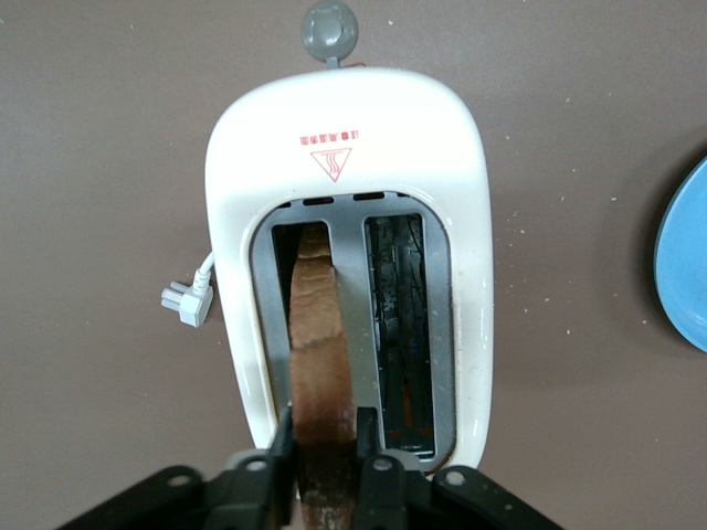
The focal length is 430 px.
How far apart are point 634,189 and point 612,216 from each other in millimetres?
25

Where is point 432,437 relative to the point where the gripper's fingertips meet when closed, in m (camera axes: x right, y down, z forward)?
(0.050, 0.026, 0.059)

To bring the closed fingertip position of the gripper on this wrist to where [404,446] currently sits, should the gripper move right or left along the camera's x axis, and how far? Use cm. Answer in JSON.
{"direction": "right", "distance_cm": 3.6}

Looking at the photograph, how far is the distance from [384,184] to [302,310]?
0.209ft

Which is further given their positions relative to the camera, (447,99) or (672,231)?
(672,231)

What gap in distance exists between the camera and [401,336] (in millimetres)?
214

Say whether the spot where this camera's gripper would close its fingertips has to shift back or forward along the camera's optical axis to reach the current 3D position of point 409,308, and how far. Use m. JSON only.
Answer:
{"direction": "forward", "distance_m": 0.044}

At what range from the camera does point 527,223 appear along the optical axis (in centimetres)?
34.1

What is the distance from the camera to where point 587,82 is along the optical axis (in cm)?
30.9

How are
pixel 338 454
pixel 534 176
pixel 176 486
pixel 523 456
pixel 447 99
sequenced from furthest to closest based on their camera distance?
1. pixel 523 456
2. pixel 534 176
3. pixel 447 99
4. pixel 338 454
5. pixel 176 486

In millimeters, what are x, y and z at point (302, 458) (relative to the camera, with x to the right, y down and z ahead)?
(-17, 57, 128)

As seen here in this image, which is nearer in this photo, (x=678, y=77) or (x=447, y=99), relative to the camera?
(x=447, y=99)

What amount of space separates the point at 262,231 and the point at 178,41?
218 mm

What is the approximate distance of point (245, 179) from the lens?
18.0 centimetres

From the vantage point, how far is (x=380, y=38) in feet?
1.013

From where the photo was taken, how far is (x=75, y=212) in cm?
35.9

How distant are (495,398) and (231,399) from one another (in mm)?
245

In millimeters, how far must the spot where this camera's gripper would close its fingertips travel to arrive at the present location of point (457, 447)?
84

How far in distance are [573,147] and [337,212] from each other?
0.753ft

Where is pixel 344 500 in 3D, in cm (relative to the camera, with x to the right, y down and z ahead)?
(-0.4, 7.0, 12.8)

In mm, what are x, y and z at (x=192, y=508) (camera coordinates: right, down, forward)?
(-41, 60, 107)

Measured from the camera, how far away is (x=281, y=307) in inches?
7.96

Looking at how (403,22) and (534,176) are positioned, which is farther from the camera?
(534,176)

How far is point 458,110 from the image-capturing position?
17.7cm

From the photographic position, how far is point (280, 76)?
319 mm

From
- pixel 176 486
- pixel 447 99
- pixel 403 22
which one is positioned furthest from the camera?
pixel 403 22

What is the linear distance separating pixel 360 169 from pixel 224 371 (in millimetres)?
284
